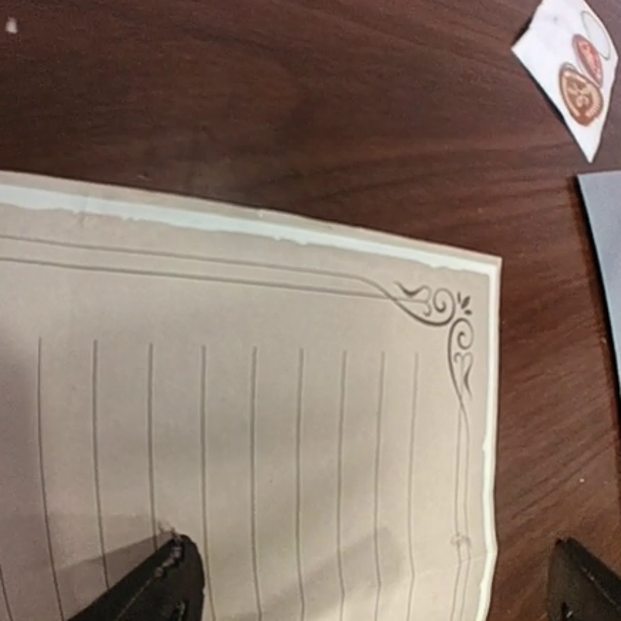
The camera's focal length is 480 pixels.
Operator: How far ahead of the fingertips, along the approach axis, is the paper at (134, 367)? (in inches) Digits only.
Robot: 0.6
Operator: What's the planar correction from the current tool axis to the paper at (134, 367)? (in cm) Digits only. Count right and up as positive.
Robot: [-5.0, 4.0]
